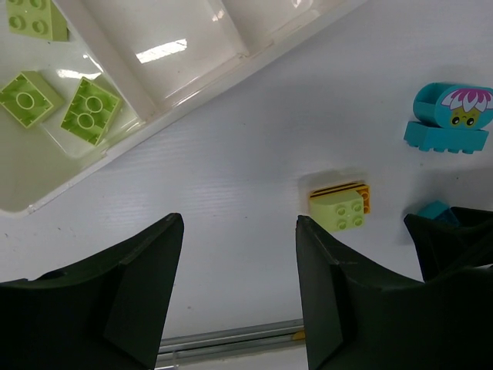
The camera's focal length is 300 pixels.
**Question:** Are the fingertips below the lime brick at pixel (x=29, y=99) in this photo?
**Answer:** Yes

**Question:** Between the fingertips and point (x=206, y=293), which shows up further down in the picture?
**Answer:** Point (x=206, y=293)

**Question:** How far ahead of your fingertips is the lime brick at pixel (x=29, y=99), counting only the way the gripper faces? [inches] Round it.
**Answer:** 5 inches

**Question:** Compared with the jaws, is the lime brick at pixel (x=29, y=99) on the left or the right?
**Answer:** Left

